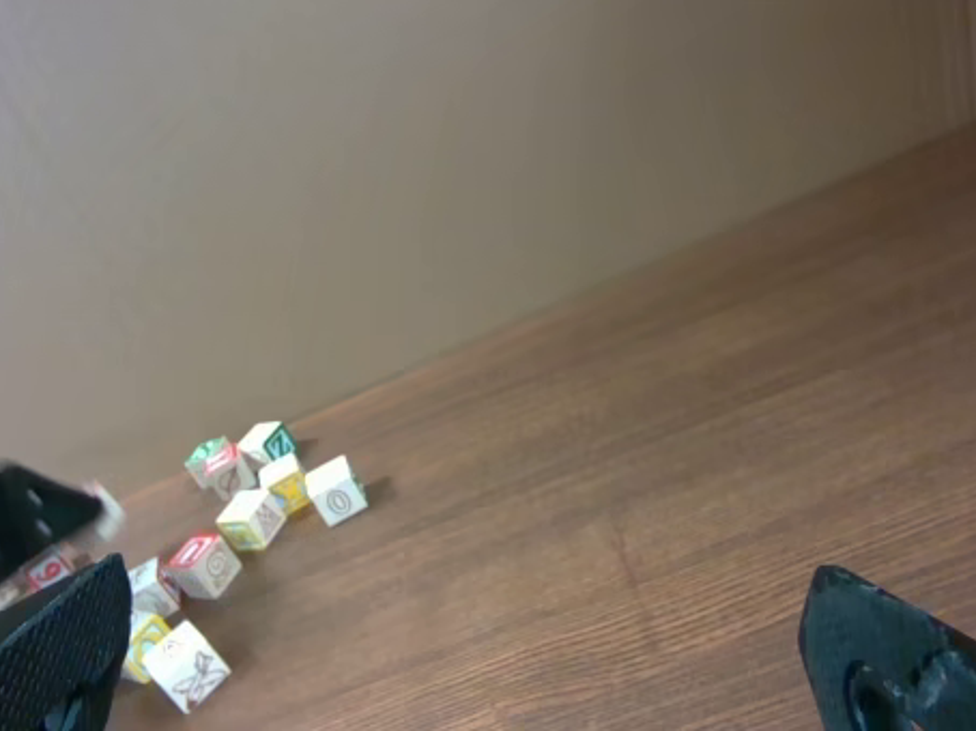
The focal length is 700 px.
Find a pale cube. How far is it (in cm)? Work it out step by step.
Location: (250, 519)
Edges: (232, 501), (272, 540)
Span in the image = √((272 - 232)² + (540 - 501)²) = 56 px
Real span ≈ 3.9 cm
Depth = focal length × real span / span in the image = 700 × 3.9 / 56 = 48.8 cm
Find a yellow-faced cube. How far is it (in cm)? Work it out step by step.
Location: (284, 474)
Edges: (273, 461), (300, 507)
Span in the image = √((300 - 273)² + (507 - 461)²) = 53 px
Real span ≈ 3.9 cm
Depth = focal length × real span / span in the image = 700 × 3.9 / 53 = 51.5 cm
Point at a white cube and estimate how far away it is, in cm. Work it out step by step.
Location: (332, 484)
Edges: (322, 467), (350, 516)
Span in the image = √((350 - 322)² + (516 - 467)²) = 56 px
Real span ≈ 3.7 cm
Depth = focal length × real span / span in the image = 700 × 3.7 / 56 = 46.2 cm
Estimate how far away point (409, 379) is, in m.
0.622
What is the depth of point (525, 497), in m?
0.411
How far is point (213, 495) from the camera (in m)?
0.582
